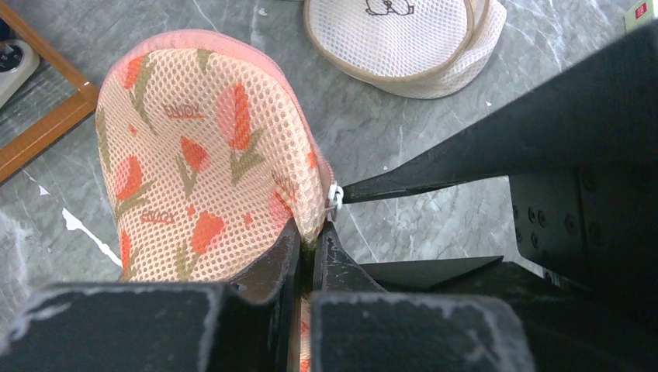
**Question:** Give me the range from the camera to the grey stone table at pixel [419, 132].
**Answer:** 327 mm.

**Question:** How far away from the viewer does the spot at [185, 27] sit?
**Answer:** 329 mm.

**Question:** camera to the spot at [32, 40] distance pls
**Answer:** 267 mm.

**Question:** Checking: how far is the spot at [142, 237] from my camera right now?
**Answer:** 181 mm.

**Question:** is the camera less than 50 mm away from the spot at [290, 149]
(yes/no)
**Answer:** No.

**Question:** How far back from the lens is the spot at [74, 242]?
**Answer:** 269 mm.

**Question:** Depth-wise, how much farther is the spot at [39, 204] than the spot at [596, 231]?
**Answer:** 181 mm.

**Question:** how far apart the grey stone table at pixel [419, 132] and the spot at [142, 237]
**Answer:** 253 mm.

